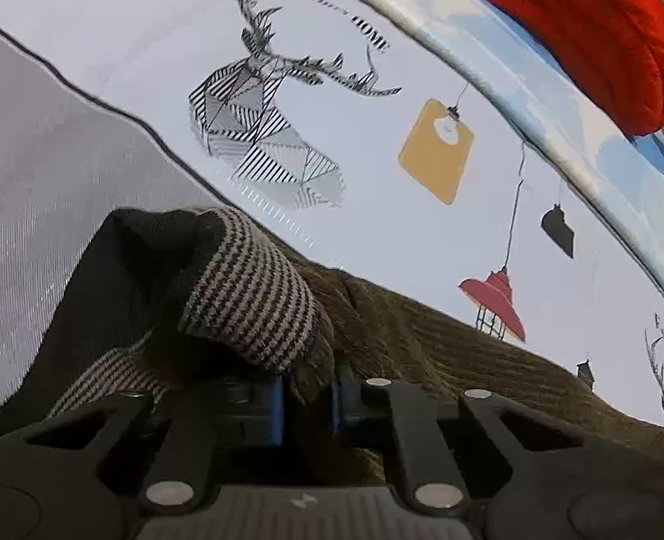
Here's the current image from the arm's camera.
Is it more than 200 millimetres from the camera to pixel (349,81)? Yep
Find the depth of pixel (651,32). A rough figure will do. 514 millimetres
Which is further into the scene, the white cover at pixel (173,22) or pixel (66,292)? The white cover at pixel (173,22)
